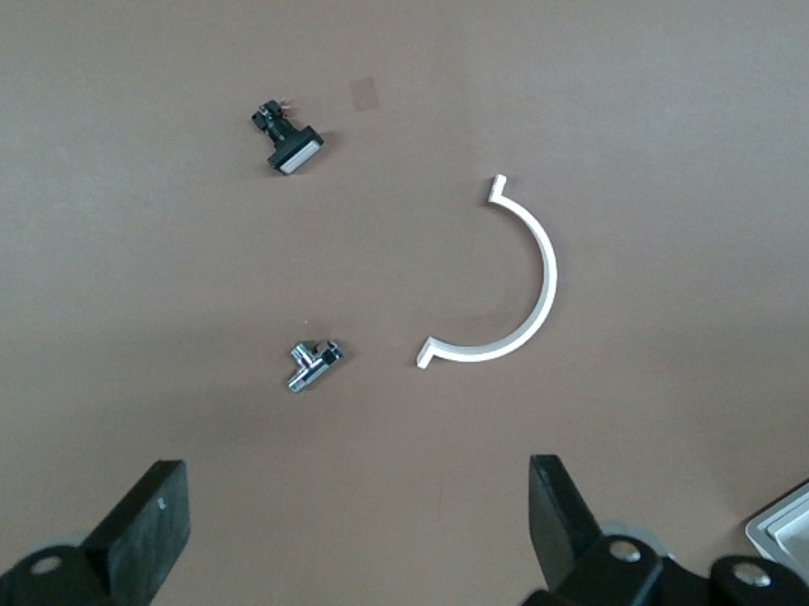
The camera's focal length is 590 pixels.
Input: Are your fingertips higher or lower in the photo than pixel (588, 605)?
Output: The fingertips are higher in the photo.
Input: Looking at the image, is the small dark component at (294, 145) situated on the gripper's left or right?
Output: Going by the photo, left.
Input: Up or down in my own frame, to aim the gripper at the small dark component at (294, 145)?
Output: It's up.
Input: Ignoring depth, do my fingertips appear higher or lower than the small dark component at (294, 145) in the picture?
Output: In the picture, the fingertips appear lower than the small dark component at (294, 145).
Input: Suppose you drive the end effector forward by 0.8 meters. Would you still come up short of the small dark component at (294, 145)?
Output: no
